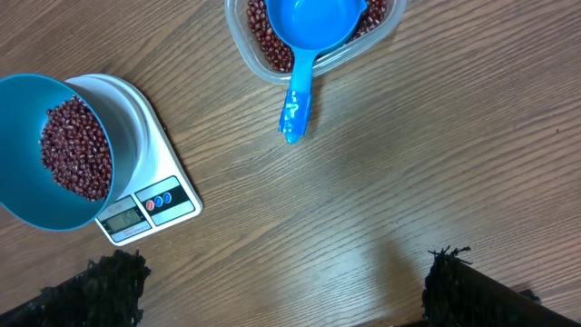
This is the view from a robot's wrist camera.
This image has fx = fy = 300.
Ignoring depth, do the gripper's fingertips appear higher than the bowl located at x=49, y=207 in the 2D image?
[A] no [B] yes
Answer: A
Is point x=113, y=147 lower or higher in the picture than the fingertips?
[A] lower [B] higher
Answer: B
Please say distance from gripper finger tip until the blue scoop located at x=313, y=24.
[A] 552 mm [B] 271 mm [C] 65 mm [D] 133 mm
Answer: B
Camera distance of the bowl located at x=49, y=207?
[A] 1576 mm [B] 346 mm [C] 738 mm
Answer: B
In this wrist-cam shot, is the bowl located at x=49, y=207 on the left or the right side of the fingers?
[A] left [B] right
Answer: A
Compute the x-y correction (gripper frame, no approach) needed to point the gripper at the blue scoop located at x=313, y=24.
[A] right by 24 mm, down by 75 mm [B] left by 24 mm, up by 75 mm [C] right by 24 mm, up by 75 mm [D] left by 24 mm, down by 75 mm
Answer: C
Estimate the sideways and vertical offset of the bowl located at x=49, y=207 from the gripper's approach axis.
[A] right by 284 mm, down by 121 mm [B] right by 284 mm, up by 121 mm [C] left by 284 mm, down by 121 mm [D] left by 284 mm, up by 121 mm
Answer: C
